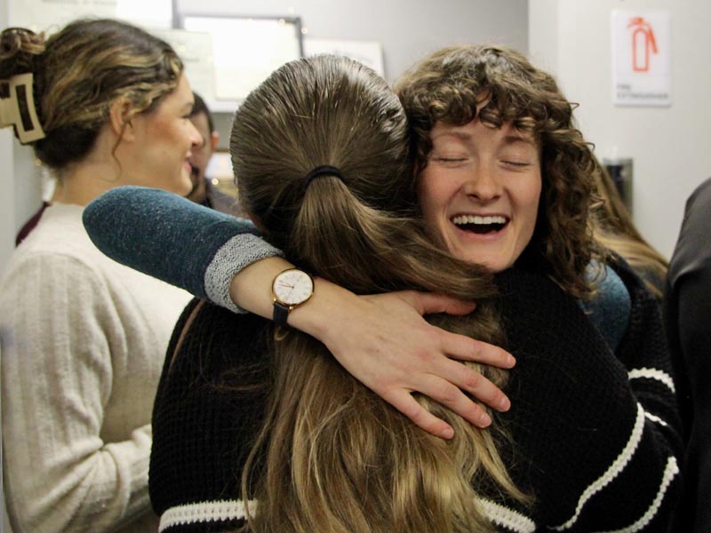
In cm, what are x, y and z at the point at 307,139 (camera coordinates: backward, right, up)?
(-85, -5, 14)

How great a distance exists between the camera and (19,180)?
2.63 meters

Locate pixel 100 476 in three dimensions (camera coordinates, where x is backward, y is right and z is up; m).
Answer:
(-1.25, -0.41, -0.34)

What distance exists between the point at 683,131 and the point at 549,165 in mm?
1683

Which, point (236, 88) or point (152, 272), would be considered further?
point (236, 88)

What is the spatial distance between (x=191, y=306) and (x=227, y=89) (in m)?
1.86

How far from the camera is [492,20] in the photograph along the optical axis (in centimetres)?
328

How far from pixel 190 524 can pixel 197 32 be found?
87.0 inches

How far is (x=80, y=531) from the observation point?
4.19ft

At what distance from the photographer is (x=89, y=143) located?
149 cm

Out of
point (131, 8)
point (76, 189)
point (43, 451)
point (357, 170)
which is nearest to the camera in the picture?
point (357, 170)

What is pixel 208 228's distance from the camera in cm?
95

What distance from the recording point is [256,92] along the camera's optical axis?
90cm

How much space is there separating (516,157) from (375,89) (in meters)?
0.23

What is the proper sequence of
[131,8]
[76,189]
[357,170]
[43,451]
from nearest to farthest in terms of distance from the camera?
[357,170]
[43,451]
[76,189]
[131,8]

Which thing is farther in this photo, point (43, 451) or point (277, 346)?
point (43, 451)

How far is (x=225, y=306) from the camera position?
0.93m

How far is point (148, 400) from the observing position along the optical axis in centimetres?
137

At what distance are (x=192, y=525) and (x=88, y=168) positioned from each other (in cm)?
88

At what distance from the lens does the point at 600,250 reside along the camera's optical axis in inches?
49.1

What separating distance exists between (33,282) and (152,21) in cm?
172

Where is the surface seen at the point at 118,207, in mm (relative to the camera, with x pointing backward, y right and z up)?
(-1027, -318, 79)

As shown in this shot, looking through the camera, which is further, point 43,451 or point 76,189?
point 76,189
